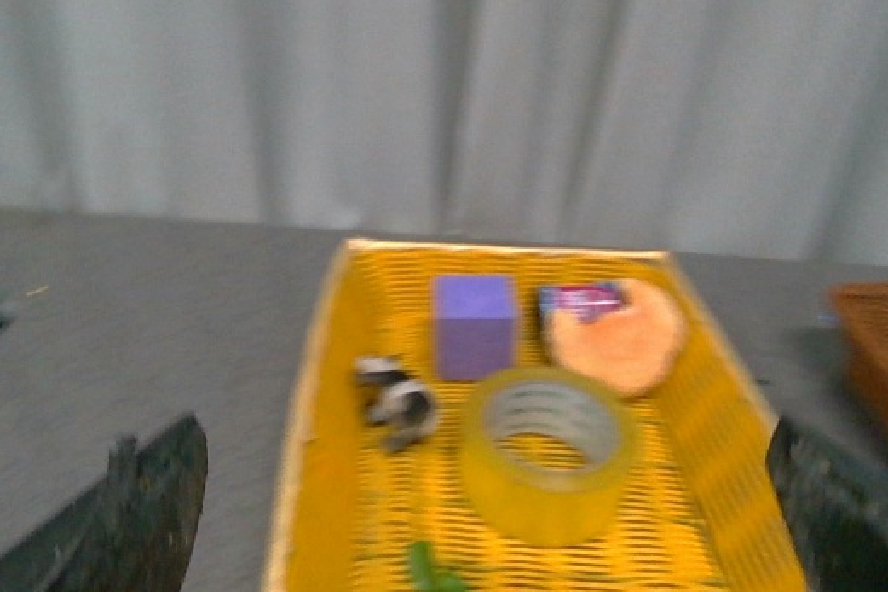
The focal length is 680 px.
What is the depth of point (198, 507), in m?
0.097
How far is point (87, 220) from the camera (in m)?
0.734
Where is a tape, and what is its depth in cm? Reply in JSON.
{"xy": [539, 505], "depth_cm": 38.5}
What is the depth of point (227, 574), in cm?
38.5
